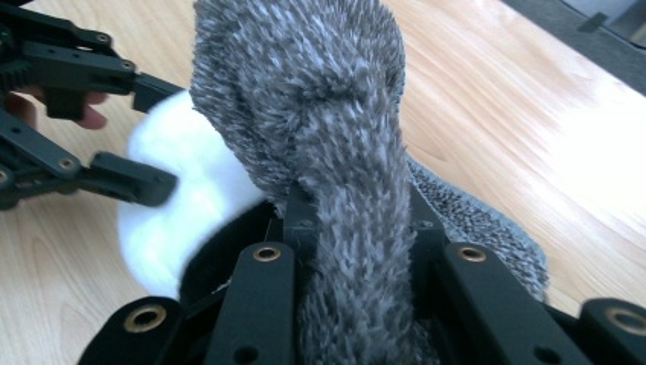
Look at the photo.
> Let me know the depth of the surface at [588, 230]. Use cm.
24.2 cm
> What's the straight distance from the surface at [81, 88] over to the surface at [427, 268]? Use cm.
20.7 cm
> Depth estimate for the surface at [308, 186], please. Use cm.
8.8 cm
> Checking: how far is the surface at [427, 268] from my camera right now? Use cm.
7.9 cm
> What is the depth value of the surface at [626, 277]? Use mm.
228 mm
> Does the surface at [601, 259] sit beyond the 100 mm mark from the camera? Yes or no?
Yes
